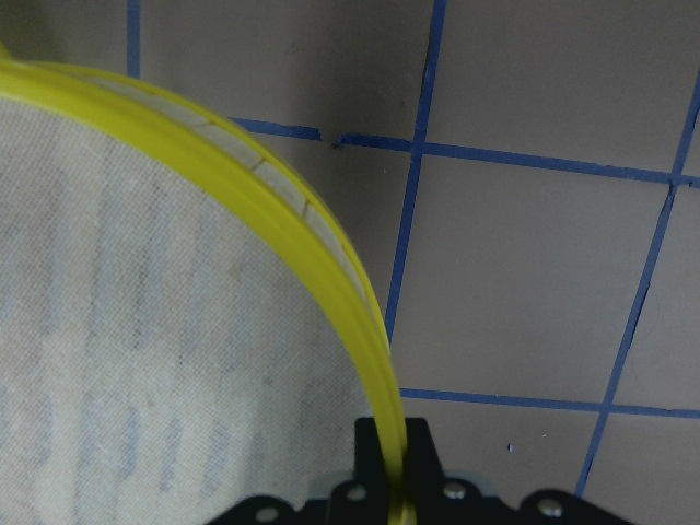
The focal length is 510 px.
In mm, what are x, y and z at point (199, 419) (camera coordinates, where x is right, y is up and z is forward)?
(-51, -52, 163)

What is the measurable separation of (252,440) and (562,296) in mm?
392

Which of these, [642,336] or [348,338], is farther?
[642,336]

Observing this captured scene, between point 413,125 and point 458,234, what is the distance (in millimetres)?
106

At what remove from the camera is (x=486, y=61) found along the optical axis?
416 millimetres

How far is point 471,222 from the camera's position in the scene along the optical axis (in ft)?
1.50

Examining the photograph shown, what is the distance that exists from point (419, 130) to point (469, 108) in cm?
4.6

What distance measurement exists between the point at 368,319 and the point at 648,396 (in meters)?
0.52

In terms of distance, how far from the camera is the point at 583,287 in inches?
18.92

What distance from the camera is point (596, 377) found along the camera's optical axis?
1.677 ft

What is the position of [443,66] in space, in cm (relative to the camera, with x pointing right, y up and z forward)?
(7.1, 15.9, 41.5)

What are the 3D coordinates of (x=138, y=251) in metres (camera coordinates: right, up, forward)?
(-0.061, 0.002, 0.142)

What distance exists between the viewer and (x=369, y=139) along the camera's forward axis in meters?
0.43

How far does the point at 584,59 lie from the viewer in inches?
16.54

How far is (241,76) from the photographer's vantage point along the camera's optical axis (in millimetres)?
408

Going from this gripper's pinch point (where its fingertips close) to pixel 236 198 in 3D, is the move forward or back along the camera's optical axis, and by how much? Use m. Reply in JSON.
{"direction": "back", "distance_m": 0.055}

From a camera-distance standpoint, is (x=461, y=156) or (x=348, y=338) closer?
(x=348, y=338)

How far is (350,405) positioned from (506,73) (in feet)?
1.16

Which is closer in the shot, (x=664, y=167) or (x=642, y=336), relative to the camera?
(x=664, y=167)

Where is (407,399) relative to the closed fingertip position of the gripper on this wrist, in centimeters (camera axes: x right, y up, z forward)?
(4.0, -8.1, 34.6)

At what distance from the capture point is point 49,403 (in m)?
0.16

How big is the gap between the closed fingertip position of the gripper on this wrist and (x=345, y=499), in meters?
0.05

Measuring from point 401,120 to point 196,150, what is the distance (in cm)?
34.4

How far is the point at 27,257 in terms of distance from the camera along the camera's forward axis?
142 millimetres

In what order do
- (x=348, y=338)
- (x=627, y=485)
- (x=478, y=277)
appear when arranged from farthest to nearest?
(x=627, y=485) > (x=478, y=277) > (x=348, y=338)

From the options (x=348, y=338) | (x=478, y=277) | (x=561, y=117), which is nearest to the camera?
(x=348, y=338)

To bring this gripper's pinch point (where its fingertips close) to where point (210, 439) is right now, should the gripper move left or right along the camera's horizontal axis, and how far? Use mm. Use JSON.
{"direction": "left", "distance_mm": 59}
